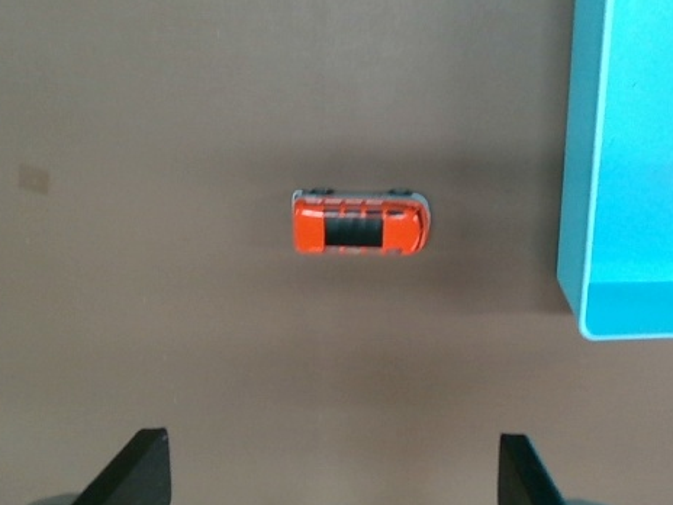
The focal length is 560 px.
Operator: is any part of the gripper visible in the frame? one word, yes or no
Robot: Yes
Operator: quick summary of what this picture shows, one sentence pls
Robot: An orange toy vehicle with a dark roof panel sits on a plain greyish-brown surface, with part of a blue bin at the right and two dark gripper fingers at the bottom edge.
Operator: Please compare the box at (591, 111) and the spot at (286, 420) and say which is nearer to the camera.
Robot: box at (591, 111)
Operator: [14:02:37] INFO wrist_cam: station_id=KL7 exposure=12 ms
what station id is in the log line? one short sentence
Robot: The station id is KL7.
Operator: Which is the more faraway one, the bus at (358, 224) or the spot at (386, 335)?
Robot: spot at (386, 335)
Operator: Along the viewing direction, how far away is the spot at (76, 434) in cm? Digits only.
Robot: 63.1
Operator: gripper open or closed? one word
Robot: Open
